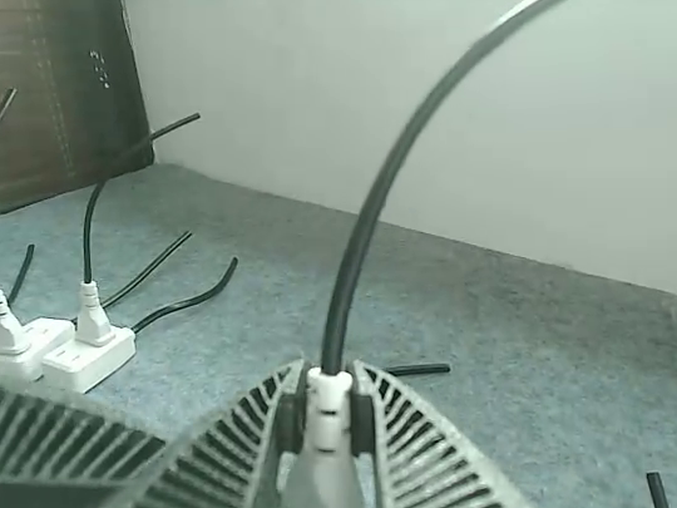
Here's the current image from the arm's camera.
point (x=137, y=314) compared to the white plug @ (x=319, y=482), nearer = The white plug @ (x=319, y=482).
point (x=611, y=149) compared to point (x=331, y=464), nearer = Point (x=331, y=464).
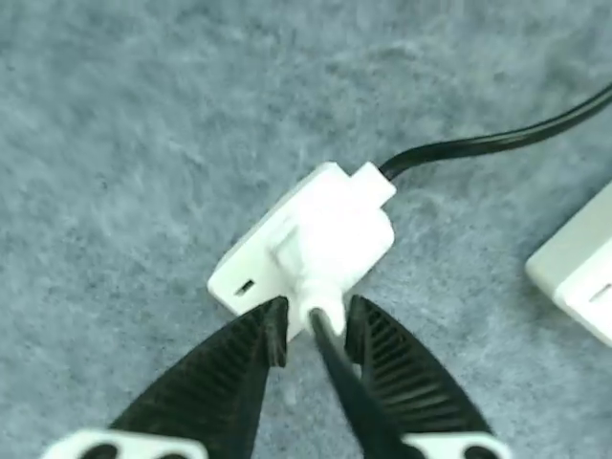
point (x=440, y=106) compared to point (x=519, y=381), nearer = Point (x=440, y=106).
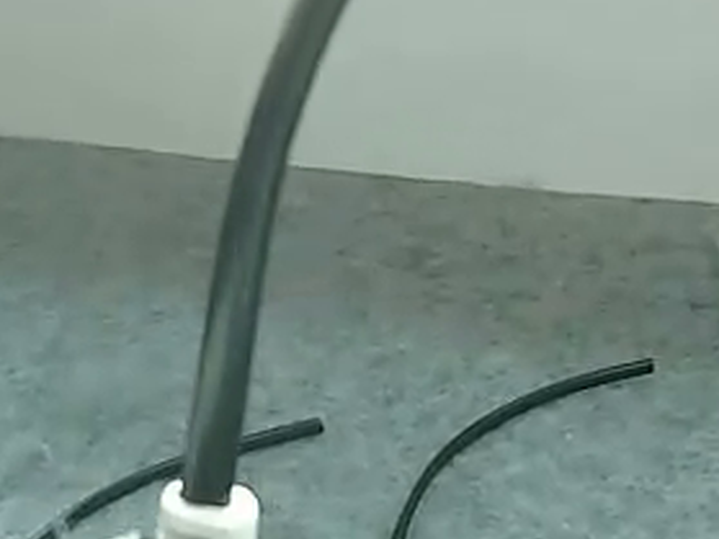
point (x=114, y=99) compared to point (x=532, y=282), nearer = Point (x=532, y=282).
